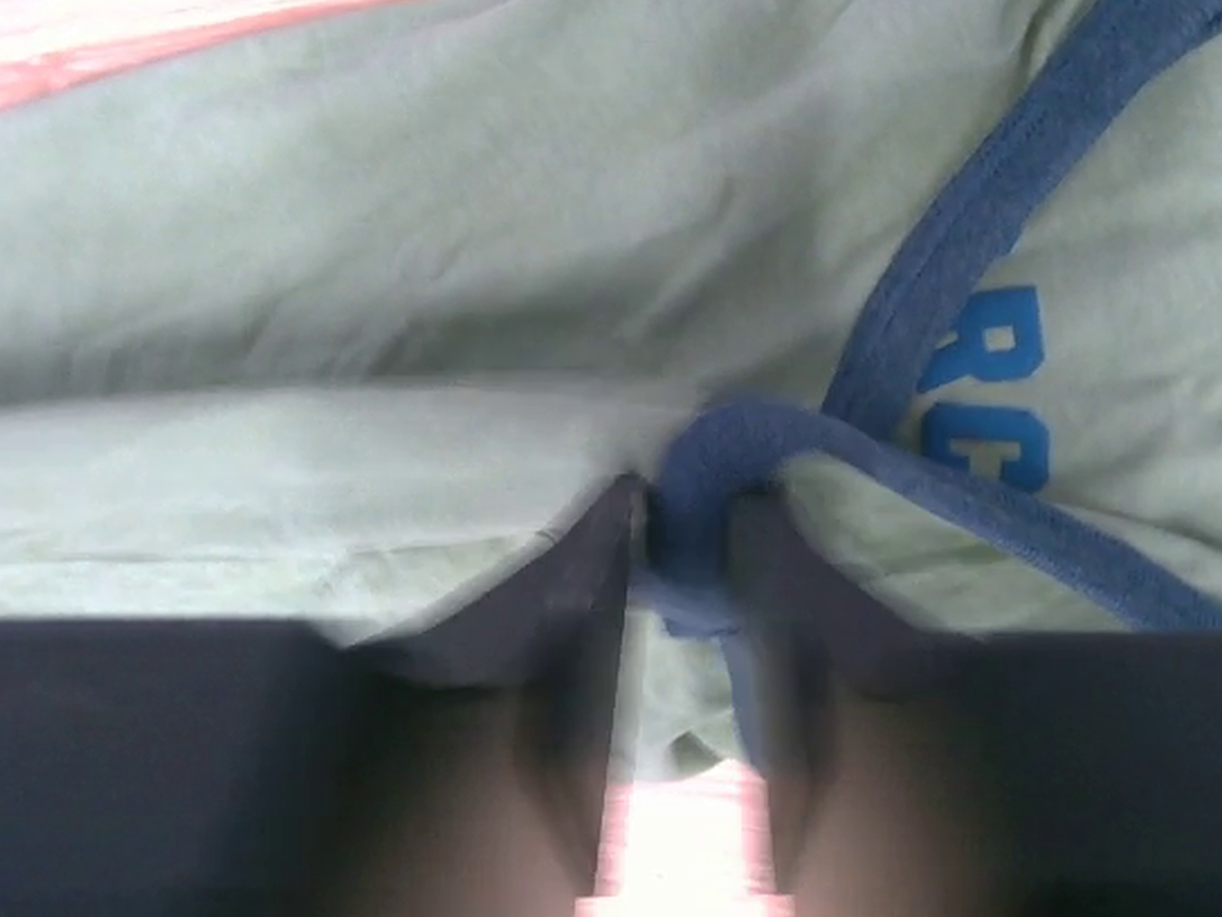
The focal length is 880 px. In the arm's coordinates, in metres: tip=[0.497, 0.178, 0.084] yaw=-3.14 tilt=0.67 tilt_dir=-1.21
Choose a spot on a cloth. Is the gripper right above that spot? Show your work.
Cloth: pixel (423, 259)
Where the gripper would land: (686, 485)
Error right in the image: about -0.086 m
Error up in the image: about 0.029 m
Image right, in the arm's axes = (cos(yaw), sin(yaw)) = (cos(-3.14), sin(-3.14)) = (-1.000, -0.002)
Image up, in the arm's axes = (-sin(yaw), cos(yaw)) = (0.002, -1.000)
Move = error right * image right + error up * image up = -0.086 * (-1.000, -0.002) + 0.029 * (0.002, -1.000) = (0.086, -0.029) m
Goal = tip + move = (0.497, 0.178) + (0.086, -0.029) = (0.583, 0.149) m
Length of the move = sqrt(0.086^2 + (-0.029)^2) = 0.091 m
Lined up (within 0.02 m)? 0.091 >= 0.02, so no
